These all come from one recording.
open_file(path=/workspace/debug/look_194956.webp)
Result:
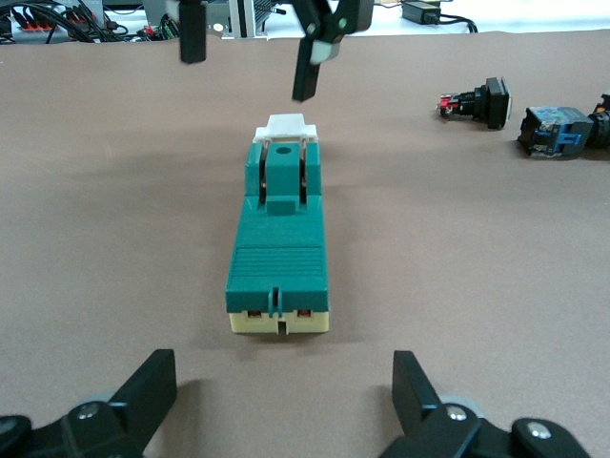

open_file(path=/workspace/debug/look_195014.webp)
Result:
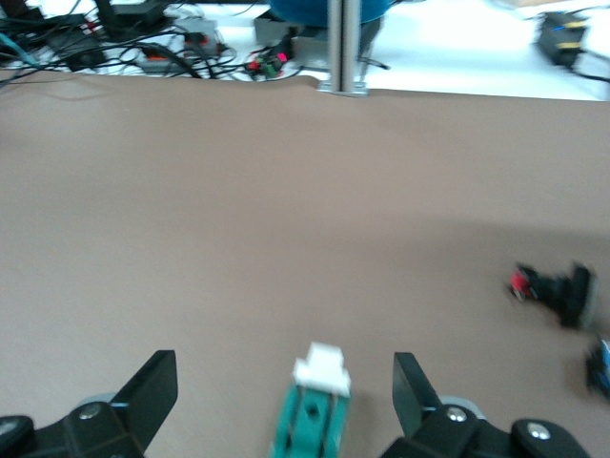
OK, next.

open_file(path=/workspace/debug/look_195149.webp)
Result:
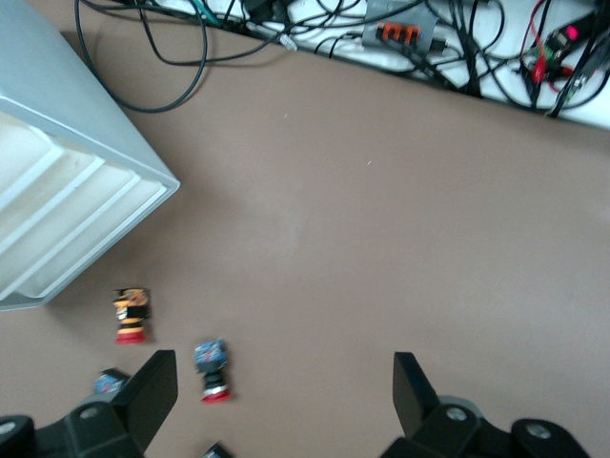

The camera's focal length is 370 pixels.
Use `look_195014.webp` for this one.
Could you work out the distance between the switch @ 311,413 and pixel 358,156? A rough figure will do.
351 mm
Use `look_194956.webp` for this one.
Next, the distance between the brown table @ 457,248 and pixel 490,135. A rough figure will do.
174 mm
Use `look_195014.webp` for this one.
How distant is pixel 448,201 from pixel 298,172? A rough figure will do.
191 mm
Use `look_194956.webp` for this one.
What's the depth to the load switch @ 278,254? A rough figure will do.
165 mm
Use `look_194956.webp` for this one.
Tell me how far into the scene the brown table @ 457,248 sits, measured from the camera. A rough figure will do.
214 mm
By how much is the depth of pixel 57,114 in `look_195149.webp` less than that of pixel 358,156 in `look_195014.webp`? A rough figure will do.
176 mm
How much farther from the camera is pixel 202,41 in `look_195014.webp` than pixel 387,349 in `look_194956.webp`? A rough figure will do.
608 mm
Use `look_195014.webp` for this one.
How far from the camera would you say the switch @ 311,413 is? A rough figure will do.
240 mm
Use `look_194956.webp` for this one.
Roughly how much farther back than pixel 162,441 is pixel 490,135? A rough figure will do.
202 mm
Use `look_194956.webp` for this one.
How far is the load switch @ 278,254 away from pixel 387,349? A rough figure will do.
63 mm
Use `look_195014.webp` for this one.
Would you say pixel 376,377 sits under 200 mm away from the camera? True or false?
false
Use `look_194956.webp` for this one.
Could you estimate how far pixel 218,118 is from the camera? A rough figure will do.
369 mm
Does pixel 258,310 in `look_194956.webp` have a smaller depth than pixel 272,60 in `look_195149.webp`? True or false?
true
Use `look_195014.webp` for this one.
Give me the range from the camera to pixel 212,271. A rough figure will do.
380 mm
